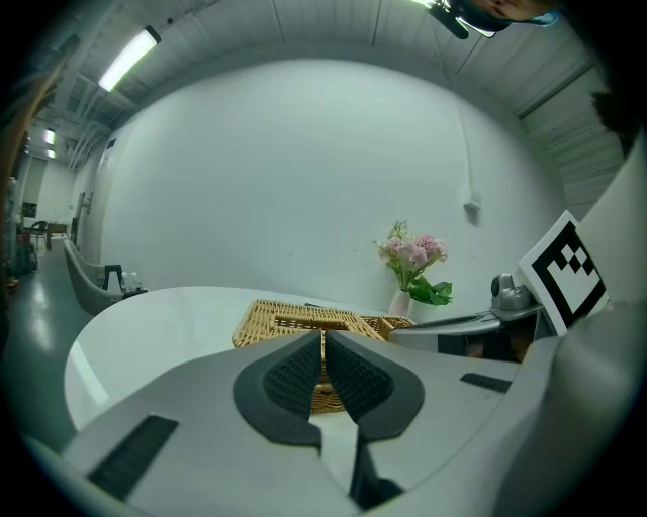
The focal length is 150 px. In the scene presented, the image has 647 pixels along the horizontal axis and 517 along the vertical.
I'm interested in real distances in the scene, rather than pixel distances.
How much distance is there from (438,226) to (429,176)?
243 millimetres

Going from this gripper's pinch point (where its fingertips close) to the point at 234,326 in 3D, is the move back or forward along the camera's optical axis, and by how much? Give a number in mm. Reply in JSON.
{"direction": "forward", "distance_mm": 189}

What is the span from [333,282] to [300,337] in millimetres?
526

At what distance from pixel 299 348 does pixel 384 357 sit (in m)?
0.05

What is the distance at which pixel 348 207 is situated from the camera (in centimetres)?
60.4

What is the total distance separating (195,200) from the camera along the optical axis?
25.19 inches

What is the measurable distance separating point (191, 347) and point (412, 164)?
0.96m

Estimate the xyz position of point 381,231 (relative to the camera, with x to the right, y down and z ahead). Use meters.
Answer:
(0.244, -0.102, 0.601)

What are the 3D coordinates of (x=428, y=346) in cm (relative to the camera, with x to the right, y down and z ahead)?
(8.7, 7.4, 10.0)

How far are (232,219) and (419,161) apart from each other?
912 millimetres

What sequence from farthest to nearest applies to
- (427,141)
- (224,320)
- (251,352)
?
1. (427,141)
2. (224,320)
3. (251,352)

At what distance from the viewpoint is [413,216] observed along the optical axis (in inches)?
23.32

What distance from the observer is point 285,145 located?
1.993ft

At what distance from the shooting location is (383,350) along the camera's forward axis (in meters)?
0.07

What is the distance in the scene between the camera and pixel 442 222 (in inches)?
23.07

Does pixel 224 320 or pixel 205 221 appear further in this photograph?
pixel 205 221

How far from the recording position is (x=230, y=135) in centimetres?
62.2

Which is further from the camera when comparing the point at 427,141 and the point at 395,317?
the point at 427,141

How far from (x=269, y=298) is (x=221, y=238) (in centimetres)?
38.7

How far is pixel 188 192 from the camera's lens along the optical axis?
642 millimetres

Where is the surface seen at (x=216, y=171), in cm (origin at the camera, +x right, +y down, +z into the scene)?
(-53.6, -43.6, 62.9)

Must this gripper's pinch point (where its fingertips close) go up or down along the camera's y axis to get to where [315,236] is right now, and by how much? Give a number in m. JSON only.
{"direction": "up", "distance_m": 0.134}

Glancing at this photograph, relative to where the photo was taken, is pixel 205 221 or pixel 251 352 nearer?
pixel 251 352

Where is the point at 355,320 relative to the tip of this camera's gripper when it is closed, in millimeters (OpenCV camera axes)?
(46, 53, 128)

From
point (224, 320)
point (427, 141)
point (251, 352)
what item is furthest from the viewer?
point (427, 141)

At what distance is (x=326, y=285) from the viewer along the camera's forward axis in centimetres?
61.7

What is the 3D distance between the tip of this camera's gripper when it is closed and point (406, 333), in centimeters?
7.0
